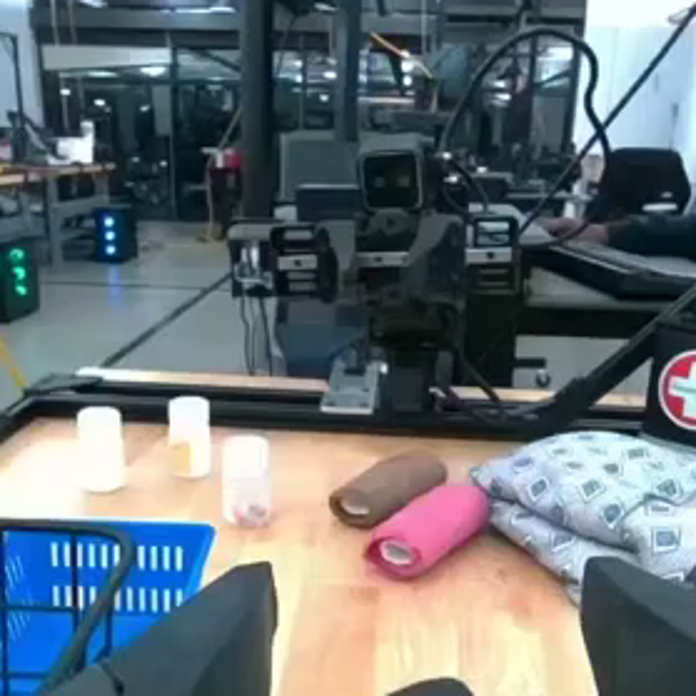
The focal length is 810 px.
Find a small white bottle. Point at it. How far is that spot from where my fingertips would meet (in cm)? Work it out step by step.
Where the fingertips would meet: at (431, 587), depth ≈ 11.0 cm
Small white bottle: at (190, 407), depth ≈ 64.9 cm
Ahead = object depth - fingertip depth = 64.9 - 11.0 = 53.9 cm
Right of the fingertips ≈ -14.3 cm
Down from the fingertips ≈ -4.9 cm
Distance = √(ahead² + right² + down²) = √(53.9² + (-14.3)² + (-4.9)²) = 56.0 cm
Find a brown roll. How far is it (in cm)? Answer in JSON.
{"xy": [402, 475], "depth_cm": 60.0}
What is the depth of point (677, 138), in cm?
438.8
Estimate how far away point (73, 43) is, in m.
4.75
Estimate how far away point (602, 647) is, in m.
0.10
